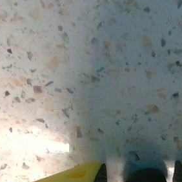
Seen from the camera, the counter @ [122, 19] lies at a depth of 0.078 m.
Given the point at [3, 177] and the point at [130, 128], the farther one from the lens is the point at [3, 177].
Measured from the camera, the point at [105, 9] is 0.078 m away.
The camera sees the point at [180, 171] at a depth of 0.080 m.
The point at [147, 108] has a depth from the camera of 0.085 m.
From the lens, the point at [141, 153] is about 0.091 m away.
